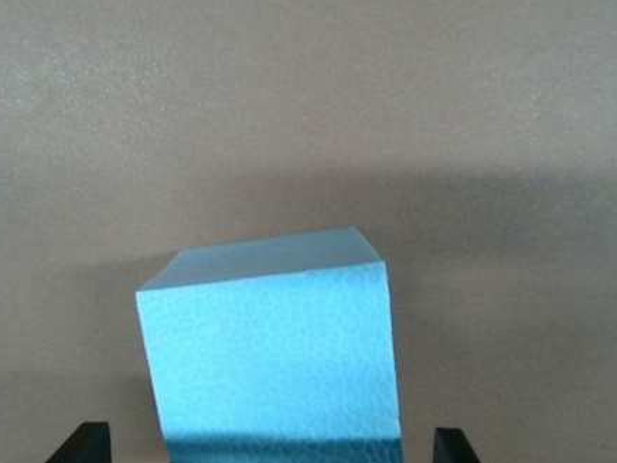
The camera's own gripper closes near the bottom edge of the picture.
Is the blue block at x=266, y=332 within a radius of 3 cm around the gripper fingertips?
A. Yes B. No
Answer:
B.
